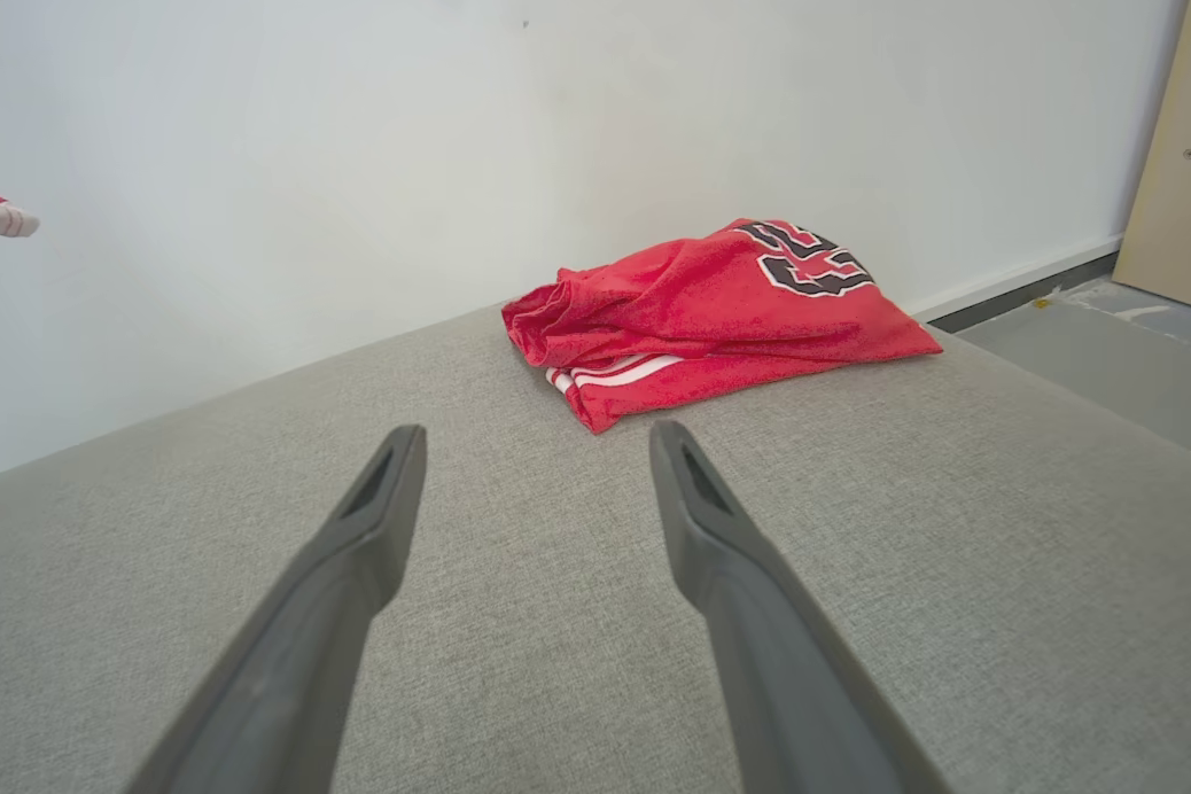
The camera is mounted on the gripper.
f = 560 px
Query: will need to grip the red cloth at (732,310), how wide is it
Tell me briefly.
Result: About 8.4 cm, judging by the image.
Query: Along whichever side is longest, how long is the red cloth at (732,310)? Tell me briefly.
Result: 19.6 cm end to end.
